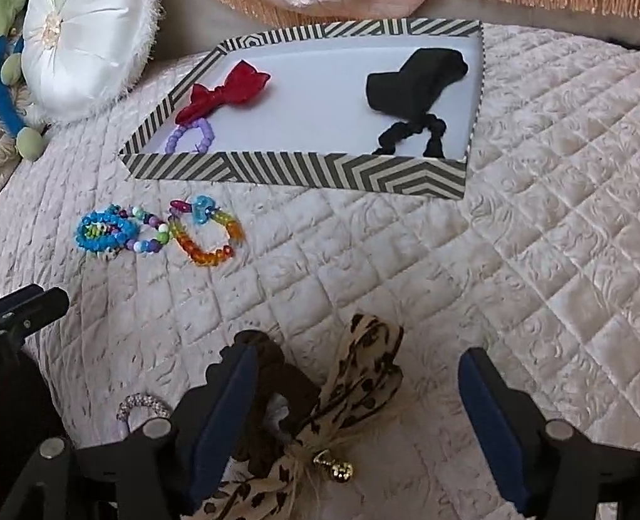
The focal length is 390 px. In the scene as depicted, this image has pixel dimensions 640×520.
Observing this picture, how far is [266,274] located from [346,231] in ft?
0.20

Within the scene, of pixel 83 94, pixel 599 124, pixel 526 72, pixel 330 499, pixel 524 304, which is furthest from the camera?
pixel 83 94

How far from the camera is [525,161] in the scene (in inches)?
9.62

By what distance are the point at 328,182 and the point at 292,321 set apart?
10.7 centimetres

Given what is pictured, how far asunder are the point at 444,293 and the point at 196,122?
31.9cm

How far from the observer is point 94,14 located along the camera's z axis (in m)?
0.44

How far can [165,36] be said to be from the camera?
1.973ft

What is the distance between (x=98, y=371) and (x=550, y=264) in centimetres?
31.7

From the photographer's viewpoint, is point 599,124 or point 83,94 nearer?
point 599,124

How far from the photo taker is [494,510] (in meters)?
0.13

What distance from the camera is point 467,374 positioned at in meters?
0.10

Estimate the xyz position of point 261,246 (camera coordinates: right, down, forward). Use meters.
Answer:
(-0.041, -0.009, 0.267)

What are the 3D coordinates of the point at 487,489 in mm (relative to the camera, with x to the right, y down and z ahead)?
(74, 106, 141)

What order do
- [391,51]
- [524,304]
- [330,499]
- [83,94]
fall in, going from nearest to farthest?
1. [330,499]
2. [524,304]
3. [391,51]
4. [83,94]

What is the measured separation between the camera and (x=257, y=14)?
0.50 metres

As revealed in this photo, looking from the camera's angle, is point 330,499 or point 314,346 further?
point 314,346

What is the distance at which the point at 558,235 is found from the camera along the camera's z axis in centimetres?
20.5

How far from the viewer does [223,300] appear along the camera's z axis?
24.8 centimetres

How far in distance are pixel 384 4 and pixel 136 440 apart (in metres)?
0.50

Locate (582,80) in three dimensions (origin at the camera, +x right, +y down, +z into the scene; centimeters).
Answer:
(25.1, -17.6, 27.8)

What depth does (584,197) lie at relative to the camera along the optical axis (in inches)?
8.40

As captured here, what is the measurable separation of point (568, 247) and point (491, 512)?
0.16 meters

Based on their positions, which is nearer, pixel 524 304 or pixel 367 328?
pixel 367 328
